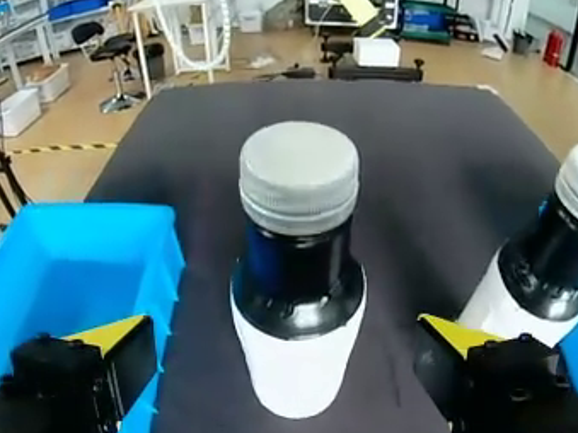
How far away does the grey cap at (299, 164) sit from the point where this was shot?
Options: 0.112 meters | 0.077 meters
0.112 meters

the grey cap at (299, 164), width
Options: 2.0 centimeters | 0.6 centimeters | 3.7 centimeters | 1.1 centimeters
3.7 centimeters

